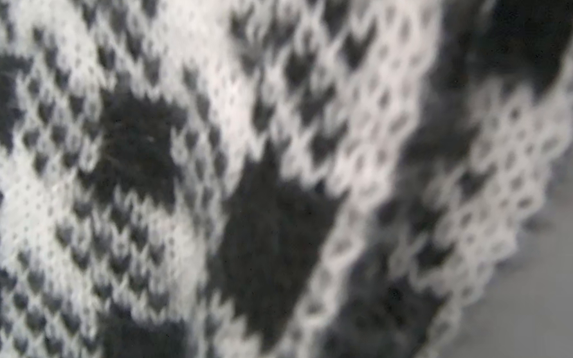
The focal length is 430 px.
<question>Estimate, in the real 3D scene, the distance from the point at (80, 185) to the point at (91, 49). No need to be exact.</question>
<answer>3 cm.</answer>
<question>Give me the depth of the point at (156, 185). No need to be exact.</question>
<answer>8 cm.</answer>
<question>Depth reading at the point at (26, 332)? No need to be exact.</question>
<answer>11 cm.</answer>
<question>what depth is the point at (148, 315) at
No need to be exact.</question>
<answer>9 cm.</answer>
<question>What is the depth value of the point at (561, 234)? No need to be exact.</question>
<answer>8 cm.</answer>
<question>dist the point at (561, 234) to the point at (226, 176)? No need to be exact.</question>
<answer>6 cm.</answer>
<question>What's the camera's distance to the point at (80, 185)? No need to be exact.</question>
<answer>9 cm.</answer>
<question>Please tell me the depth of the point at (226, 176) as seen from the camera. No need to be exact.</question>
<answer>7 cm.</answer>
